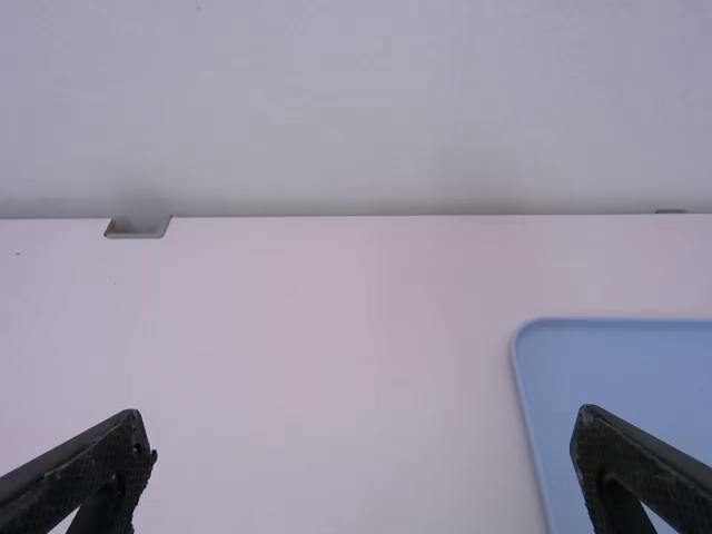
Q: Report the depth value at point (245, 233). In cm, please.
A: around 45.5 cm
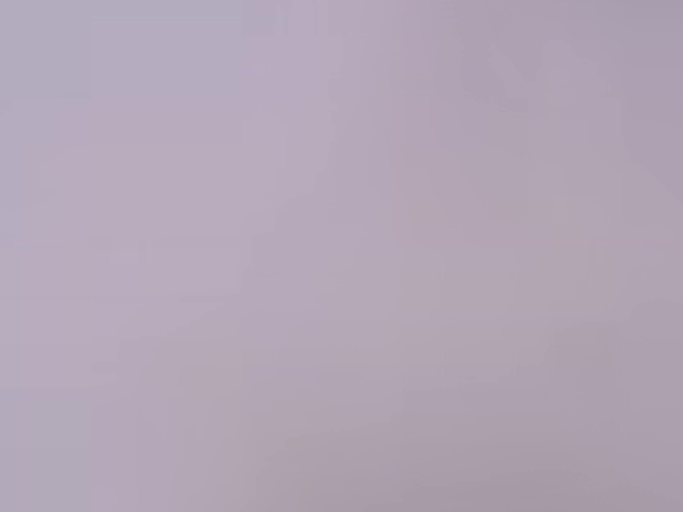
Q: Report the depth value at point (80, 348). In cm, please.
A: around 28.7 cm
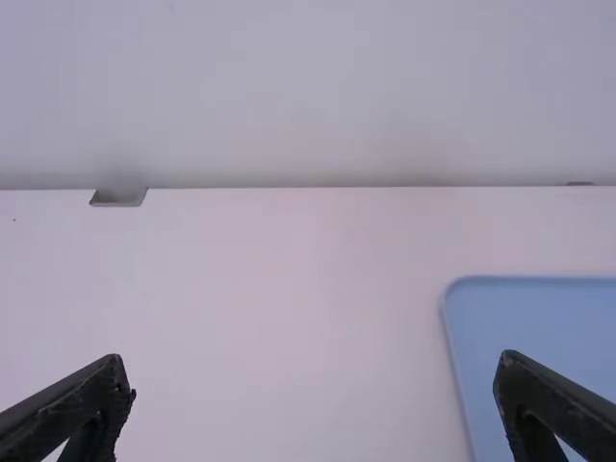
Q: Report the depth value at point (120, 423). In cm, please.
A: around 9.2 cm
